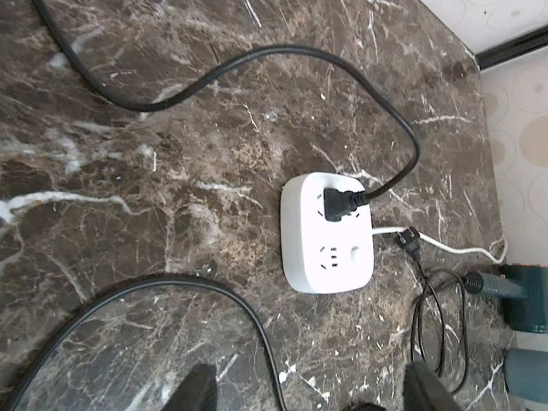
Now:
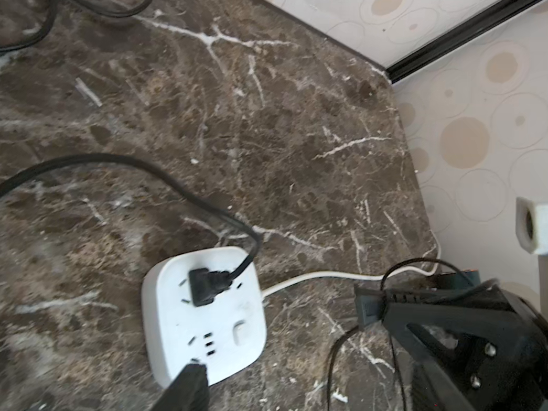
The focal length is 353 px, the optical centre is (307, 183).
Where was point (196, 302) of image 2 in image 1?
[327, 216]
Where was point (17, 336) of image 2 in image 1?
[196, 205]
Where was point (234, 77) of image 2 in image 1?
[356, 28]
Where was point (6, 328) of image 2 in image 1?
[189, 197]
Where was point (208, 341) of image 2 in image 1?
[333, 254]
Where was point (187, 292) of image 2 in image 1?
[322, 206]
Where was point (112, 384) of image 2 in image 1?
[255, 269]
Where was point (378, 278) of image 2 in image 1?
[454, 251]
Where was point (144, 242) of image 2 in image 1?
[283, 157]
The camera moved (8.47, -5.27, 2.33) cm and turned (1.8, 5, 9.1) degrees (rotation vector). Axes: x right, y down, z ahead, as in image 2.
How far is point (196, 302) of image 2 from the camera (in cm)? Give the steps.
Same point in image 1: (327, 216)
Lens distortion: small, but non-square pixels can throw off triangulation
Estimated depth ~ 27.8 cm
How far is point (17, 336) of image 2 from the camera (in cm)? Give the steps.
Same point in image 1: (196, 205)
Lens distortion: small, but non-square pixels can throw off triangulation
Estimated depth ~ 22.1 cm
